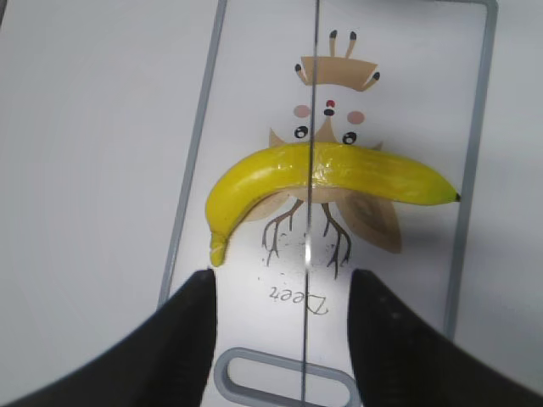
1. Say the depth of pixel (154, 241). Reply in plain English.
Its depth is about 13.9 inches.
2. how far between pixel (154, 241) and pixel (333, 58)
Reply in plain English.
The distance is about 8.3 inches.
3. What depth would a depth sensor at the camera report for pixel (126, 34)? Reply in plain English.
Its depth is about 14.7 inches.
